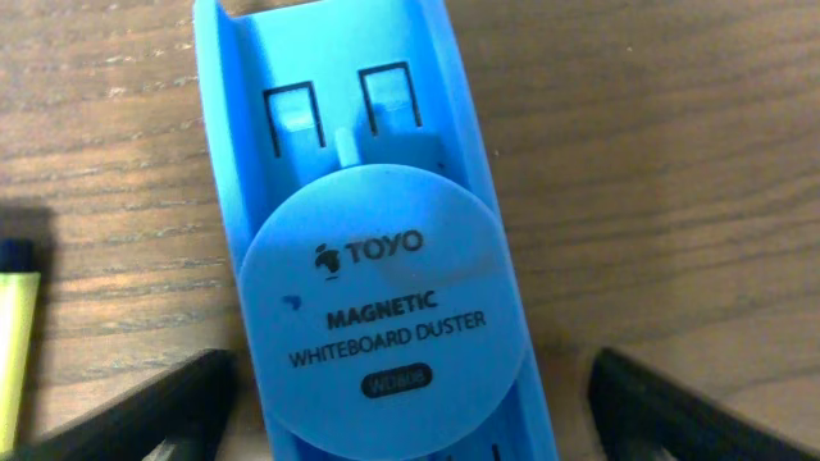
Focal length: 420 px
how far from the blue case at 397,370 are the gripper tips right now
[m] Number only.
0.023
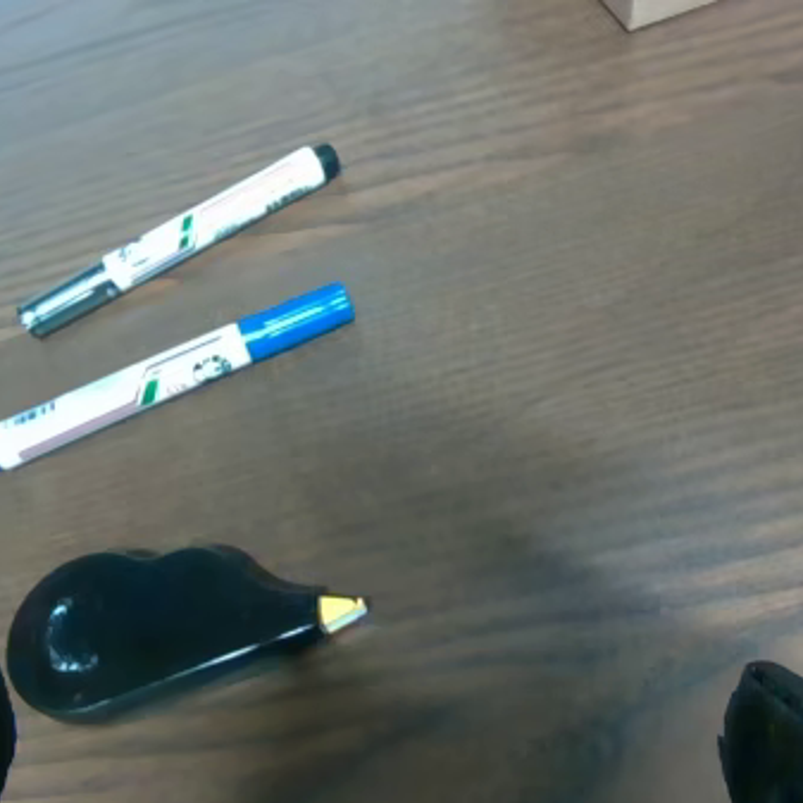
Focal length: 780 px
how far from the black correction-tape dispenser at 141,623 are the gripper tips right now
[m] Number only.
0.124
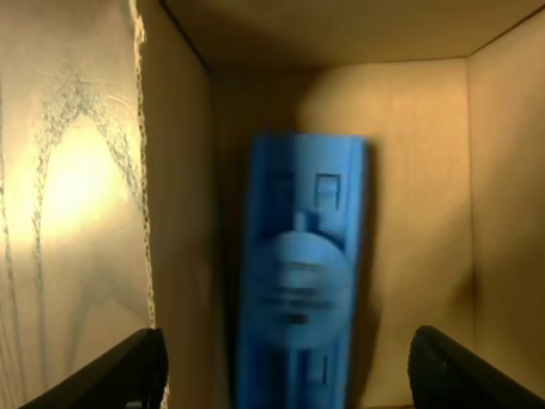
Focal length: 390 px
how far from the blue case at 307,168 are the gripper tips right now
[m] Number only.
0.099
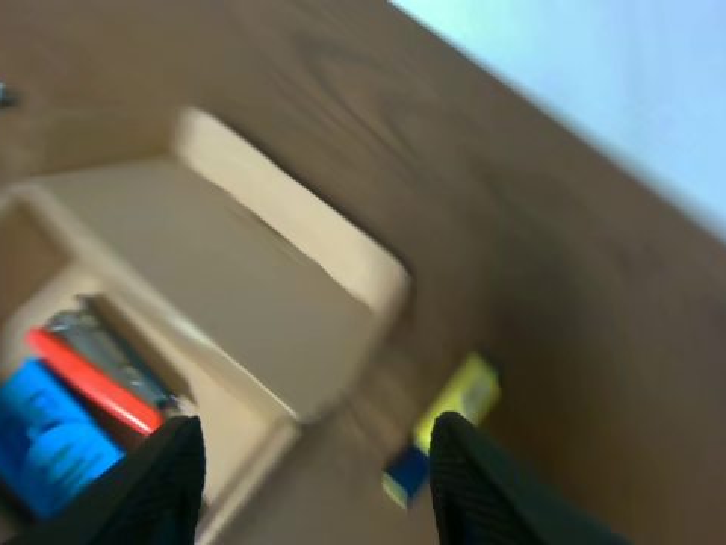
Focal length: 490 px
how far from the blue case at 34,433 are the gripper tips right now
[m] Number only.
0.255
